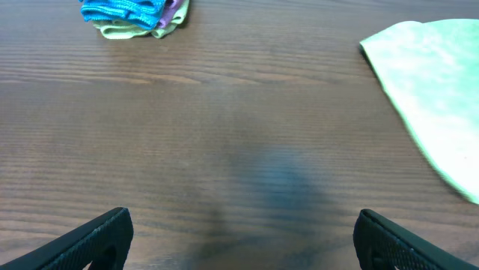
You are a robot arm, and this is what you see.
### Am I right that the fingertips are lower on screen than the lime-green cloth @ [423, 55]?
Yes

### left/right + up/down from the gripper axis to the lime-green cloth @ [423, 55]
Right 0.263 metres; up 0.023 metres

